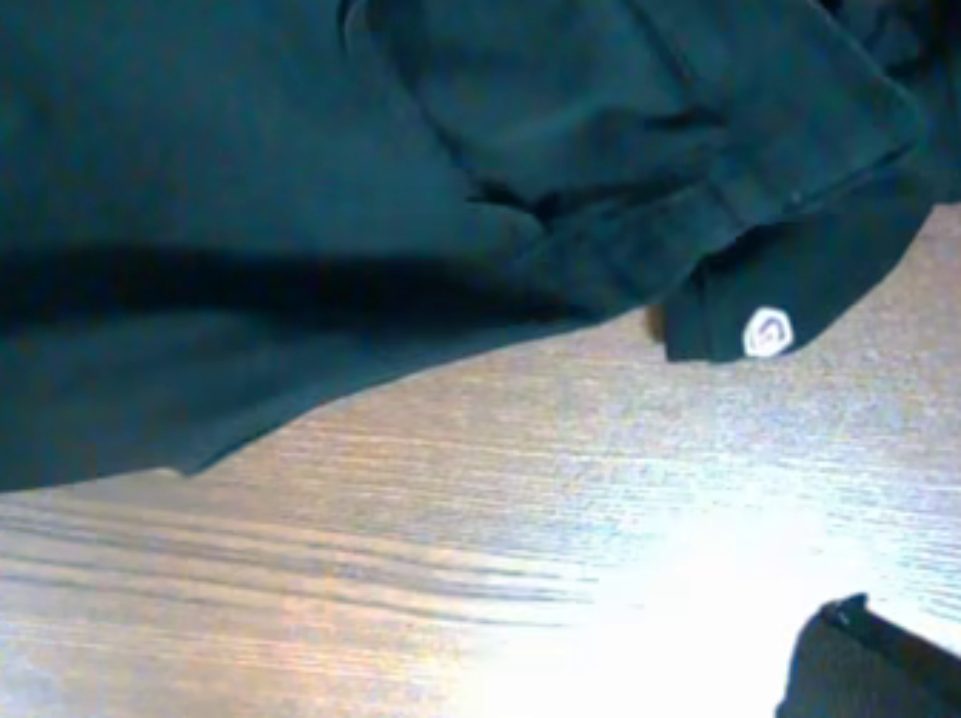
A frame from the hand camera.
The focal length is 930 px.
The z-distance from the camera to the garment at (69, 141) is 336 mm.
The left/right displacement of the garment at (69, 141) relative to the tool tip is 108 mm to the left.
